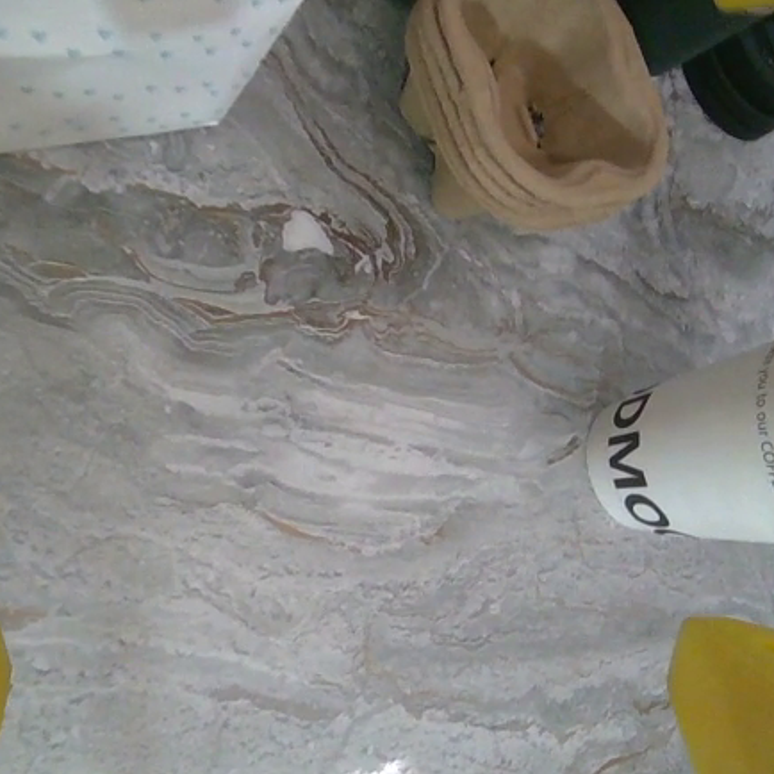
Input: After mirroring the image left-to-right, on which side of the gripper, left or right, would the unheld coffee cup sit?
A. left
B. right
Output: A
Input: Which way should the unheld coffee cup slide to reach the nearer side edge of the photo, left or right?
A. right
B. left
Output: A
